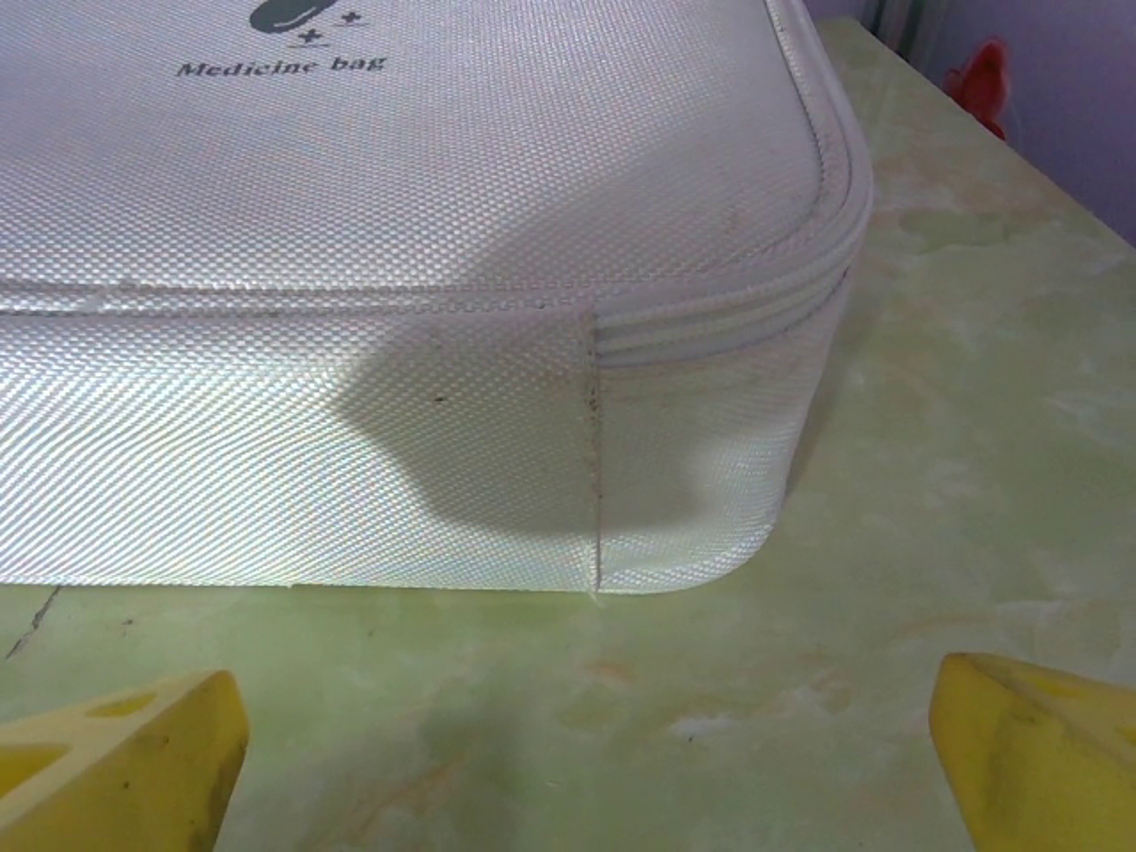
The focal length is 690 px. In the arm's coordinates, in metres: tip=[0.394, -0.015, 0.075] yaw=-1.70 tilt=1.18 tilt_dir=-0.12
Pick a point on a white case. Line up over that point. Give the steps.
White case: pixel (423, 291)
Where the gripper would land: (597, 819)
Offset right in the image: about -0.023 m
Offset up in the image: about 0.053 m
Image right, in the arm's axes = (cos(yaw), sin(yaw)) = (cos(-1.70), sin(-1.70)) = (-0.129, -0.992)
Image up, in the arm's axes = (-sin(yaw), cos(yaw)) = (0.992, -0.129)
Move = offset right * image right + offset up * image up = -0.023 * (-0.129, -0.992) + 0.053 * (0.992, -0.129) = (0.056, 0.016) m
New position = tip + move = (0.394, -0.015) + (0.056, 0.016) = (0.450, 0.001) m
Length of the move = sqrt(0.056^2 + 0.016^2) = 0.058 m
Lined up before moving (within 0.02 m)? 0.058 >= 0.02, so no
